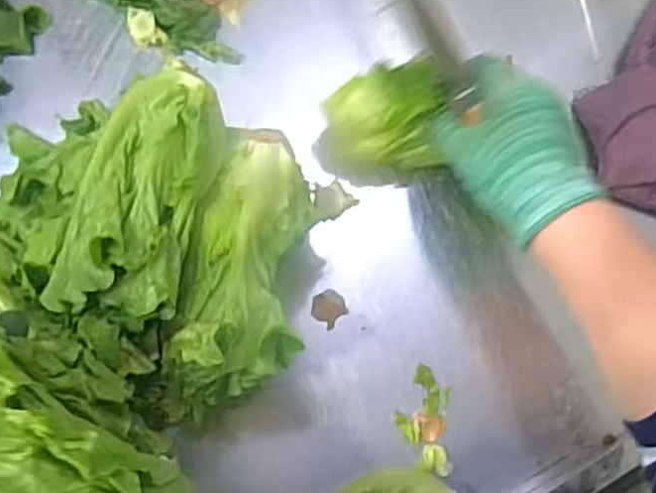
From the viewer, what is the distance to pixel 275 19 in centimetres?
67.0

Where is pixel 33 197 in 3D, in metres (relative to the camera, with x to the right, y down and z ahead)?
(-0.181, -0.026, 0.454)

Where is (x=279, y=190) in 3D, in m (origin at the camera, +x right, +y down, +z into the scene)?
(-0.027, -0.030, 0.427)

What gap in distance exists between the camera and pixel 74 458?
265 millimetres

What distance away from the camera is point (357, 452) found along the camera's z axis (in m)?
0.47

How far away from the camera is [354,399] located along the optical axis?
1.568ft

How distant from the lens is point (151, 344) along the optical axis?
16.44 inches

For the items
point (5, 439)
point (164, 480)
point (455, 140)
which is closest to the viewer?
point (5, 439)

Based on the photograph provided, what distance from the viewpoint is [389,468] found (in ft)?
1.51

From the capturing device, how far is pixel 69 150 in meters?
0.45

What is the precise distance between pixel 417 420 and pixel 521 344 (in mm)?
97

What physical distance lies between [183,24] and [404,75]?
0.16 metres

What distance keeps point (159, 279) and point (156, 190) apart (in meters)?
0.06

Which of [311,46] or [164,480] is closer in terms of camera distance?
[164,480]

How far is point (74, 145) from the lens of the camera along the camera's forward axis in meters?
0.45

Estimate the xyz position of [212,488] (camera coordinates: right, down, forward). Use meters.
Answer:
(-0.082, 0.175, 0.488)

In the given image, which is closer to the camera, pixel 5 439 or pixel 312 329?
pixel 5 439

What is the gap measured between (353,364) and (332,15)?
1.150 ft

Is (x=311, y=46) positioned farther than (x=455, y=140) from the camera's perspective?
Yes

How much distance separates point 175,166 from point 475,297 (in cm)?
22.5

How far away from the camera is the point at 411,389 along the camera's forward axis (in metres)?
0.48

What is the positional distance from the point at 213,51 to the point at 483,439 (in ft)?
1.10

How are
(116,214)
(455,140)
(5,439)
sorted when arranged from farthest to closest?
(455,140), (116,214), (5,439)
